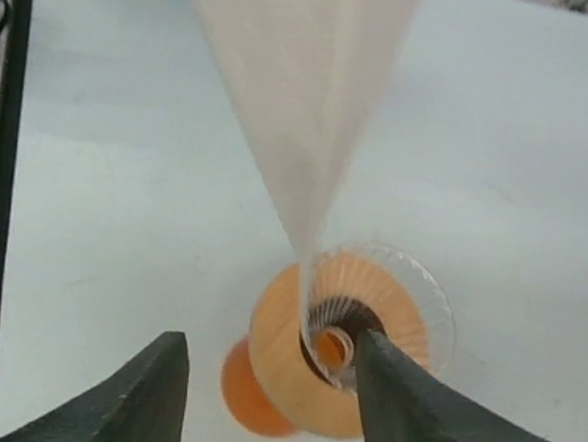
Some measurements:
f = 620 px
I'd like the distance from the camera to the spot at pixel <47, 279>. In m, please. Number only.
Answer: 0.483
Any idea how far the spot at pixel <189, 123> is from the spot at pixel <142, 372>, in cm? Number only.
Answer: 49.9
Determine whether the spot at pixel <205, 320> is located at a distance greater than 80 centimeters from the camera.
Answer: no
